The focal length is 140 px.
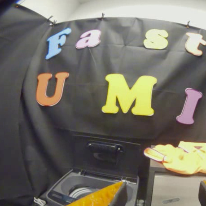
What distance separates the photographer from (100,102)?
3.431ft

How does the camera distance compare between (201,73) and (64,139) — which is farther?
(64,139)

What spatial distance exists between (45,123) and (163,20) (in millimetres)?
1403

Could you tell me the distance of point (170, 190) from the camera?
30.1 cm

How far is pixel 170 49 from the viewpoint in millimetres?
965

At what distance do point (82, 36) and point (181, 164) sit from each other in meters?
1.336

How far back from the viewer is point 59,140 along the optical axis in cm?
111.8

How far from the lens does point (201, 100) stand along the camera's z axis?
84.7cm

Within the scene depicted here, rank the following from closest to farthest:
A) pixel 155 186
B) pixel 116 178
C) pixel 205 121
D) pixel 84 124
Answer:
pixel 155 186
pixel 116 178
pixel 205 121
pixel 84 124

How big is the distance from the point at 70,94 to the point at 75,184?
733 mm

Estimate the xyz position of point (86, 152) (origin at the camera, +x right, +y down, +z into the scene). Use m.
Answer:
(-0.101, 0.284, 0.720)

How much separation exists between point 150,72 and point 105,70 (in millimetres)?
325

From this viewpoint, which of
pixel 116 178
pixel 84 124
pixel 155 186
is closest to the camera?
pixel 155 186

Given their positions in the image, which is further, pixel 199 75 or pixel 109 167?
pixel 199 75

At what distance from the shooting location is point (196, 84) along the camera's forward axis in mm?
867

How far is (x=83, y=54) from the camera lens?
1151 millimetres

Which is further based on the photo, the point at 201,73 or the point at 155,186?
the point at 201,73

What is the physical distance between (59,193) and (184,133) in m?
0.897

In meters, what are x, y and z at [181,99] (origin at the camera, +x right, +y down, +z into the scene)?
(0.531, -0.037, 0.890)

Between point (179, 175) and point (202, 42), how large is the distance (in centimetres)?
118.4

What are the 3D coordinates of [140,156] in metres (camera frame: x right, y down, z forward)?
(0.168, 0.297, 0.636)

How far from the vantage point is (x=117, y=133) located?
0.984m

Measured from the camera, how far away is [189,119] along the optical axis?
2.809ft
